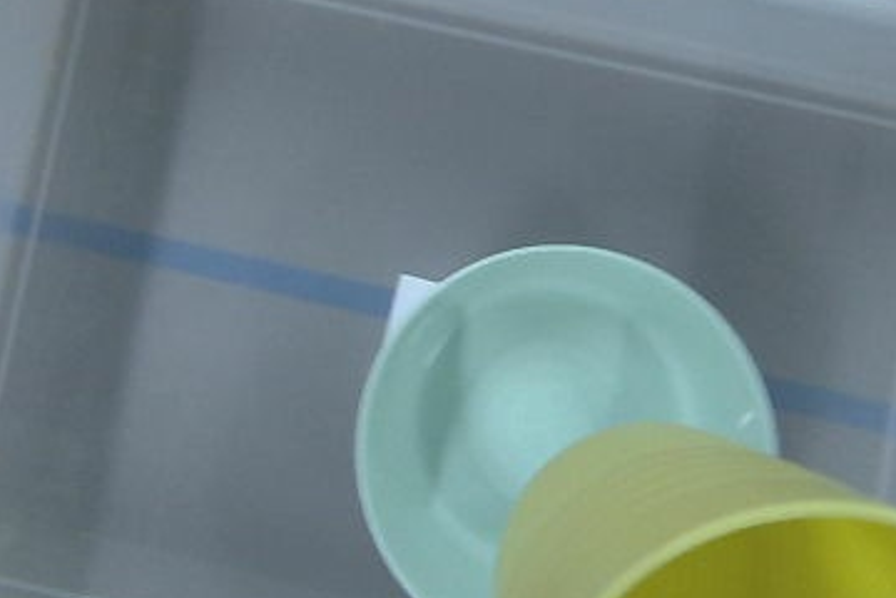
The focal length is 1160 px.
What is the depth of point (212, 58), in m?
0.386
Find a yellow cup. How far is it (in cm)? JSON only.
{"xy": [830, 596], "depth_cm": 21.6}
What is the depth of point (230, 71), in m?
0.386
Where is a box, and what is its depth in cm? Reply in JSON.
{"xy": [192, 93], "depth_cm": 38.6}
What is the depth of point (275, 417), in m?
0.378
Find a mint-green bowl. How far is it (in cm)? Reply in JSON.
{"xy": [541, 347], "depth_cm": 37.8}
